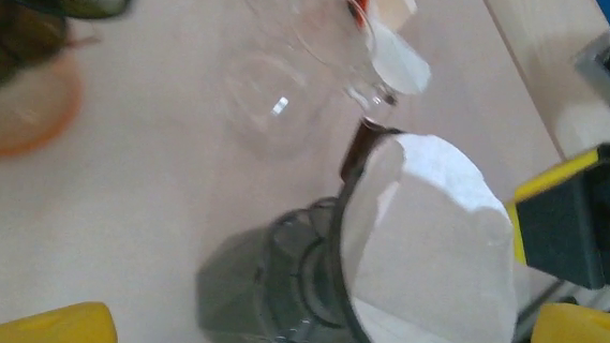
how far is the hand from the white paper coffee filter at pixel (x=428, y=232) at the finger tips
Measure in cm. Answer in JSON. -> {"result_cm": 9.6}
